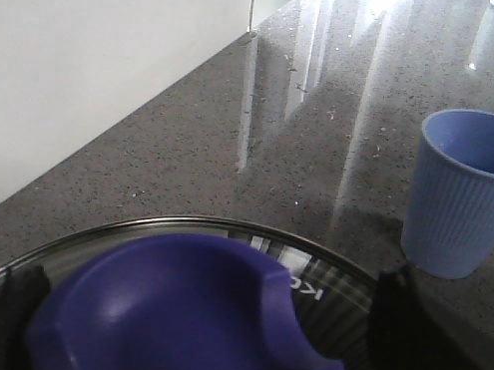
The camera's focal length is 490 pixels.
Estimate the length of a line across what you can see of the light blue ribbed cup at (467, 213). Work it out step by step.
Actual size ≈ 12.3 cm
Edges: (456, 277), (487, 112)
Apparent size = √((487 - 456)² + (277 - 112)²) = 168 px
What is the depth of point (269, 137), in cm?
51.5
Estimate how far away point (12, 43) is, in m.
0.361
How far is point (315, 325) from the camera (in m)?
0.161
